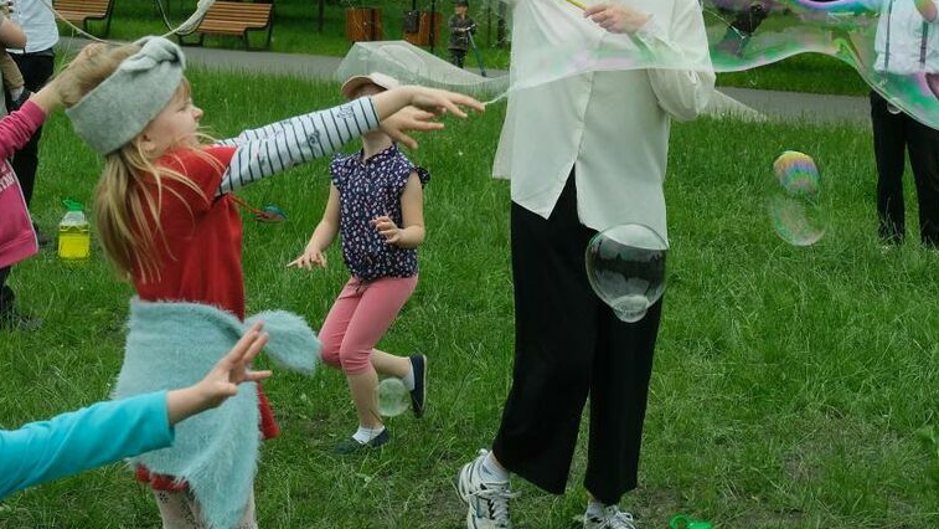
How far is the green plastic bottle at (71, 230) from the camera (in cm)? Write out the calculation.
Edges: (73, 201), (73, 261)
Actual span: about 32.7 cm
Span in pixels = 261 - 201 = 60 px
Focal length: about 1350 px
Depth = focal length * actual span / span in pixels = 1350 * 32.7 / 60 = 735.8 cm
